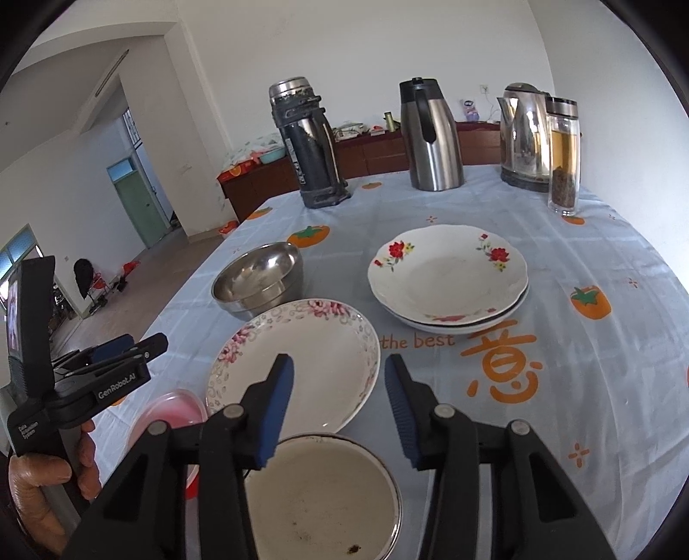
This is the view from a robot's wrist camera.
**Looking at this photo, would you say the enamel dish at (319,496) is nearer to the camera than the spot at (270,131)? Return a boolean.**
True

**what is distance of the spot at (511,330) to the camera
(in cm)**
About 21.4 cm

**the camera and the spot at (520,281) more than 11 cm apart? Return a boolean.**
True

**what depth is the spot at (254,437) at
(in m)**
About 0.066 m

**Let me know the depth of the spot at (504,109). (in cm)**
About 37.1 cm

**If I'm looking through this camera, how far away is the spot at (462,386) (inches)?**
About 7.6 in

